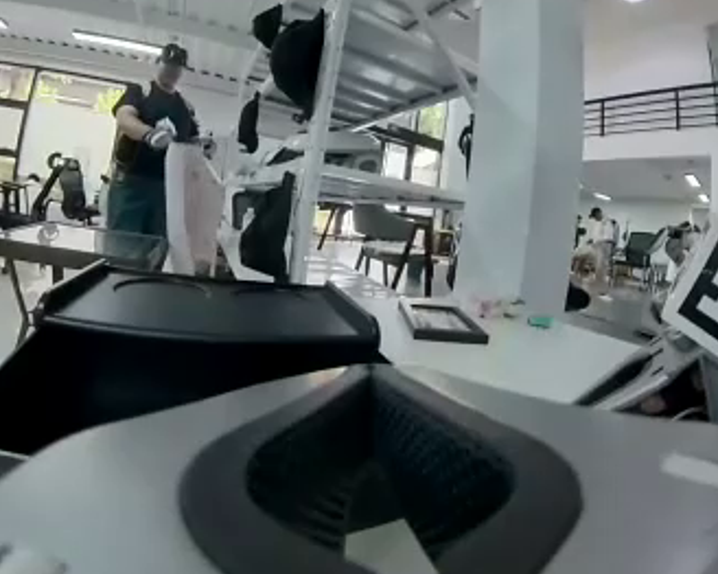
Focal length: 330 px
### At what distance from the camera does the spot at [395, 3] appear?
Around 109.9 centimeters.

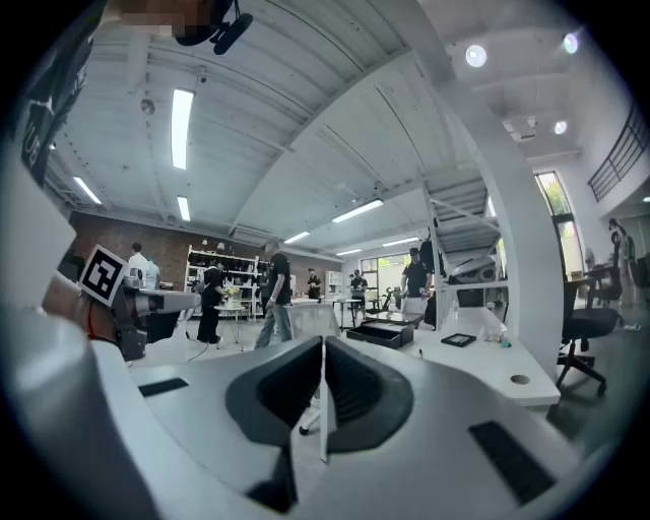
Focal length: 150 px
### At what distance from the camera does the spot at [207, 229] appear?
Around 428.8 centimeters.

